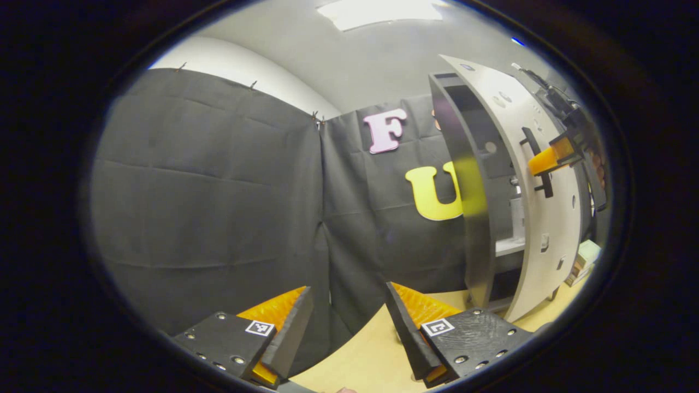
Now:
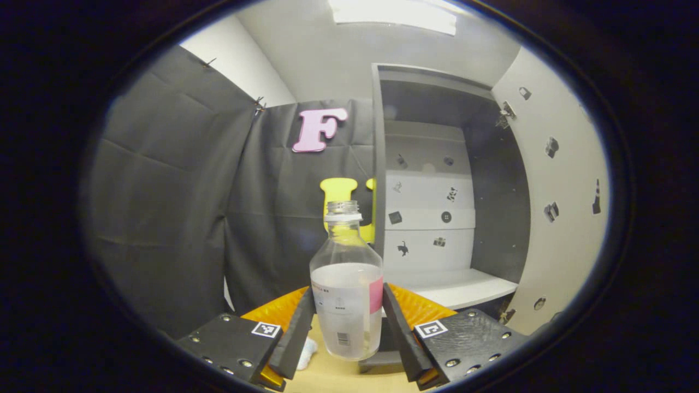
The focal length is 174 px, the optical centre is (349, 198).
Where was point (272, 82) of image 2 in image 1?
[313, 97]
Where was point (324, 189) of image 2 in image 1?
[409, 180]
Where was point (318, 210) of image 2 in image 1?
[409, 198]
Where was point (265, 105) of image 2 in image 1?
[323, 118]
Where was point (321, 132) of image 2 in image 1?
[390, 132]
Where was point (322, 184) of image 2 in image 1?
[407, 176]
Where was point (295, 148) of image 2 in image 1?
[372, 150]
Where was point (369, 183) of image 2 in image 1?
[445, 167]
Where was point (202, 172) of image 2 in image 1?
[294, 184]
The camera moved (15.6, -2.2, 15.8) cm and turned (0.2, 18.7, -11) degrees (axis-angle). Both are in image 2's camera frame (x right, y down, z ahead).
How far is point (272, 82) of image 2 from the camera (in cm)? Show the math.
Same point in image 1: (313, 97)
Lens distortion: too large to triangulate
Estimated depth ≈ 163.8 cm
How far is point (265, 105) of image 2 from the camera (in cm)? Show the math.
Same point in image 1: (323, 118)
Lens distortion: too large to triangulate
Estimated depth ≈ 104.3 cm
